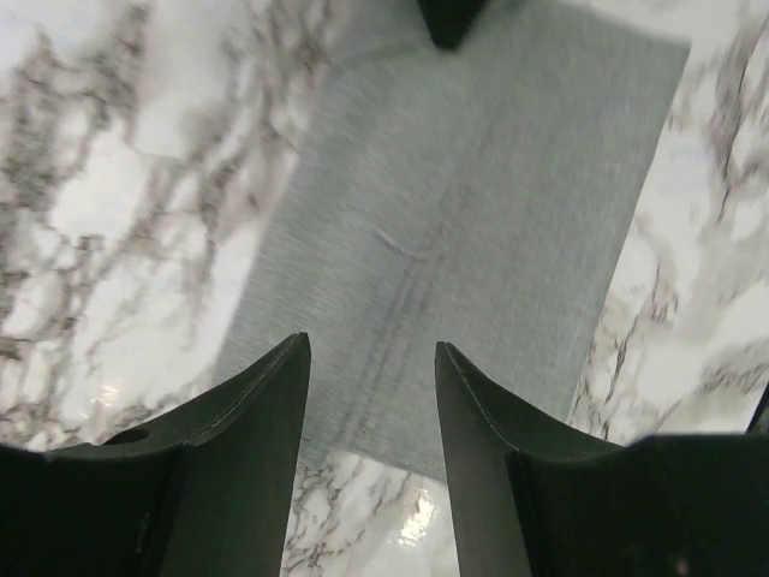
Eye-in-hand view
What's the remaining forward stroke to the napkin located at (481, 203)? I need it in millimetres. Looks like 110 mm.
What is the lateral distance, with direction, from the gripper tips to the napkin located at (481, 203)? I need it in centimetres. That's 5.5 cm to the right.
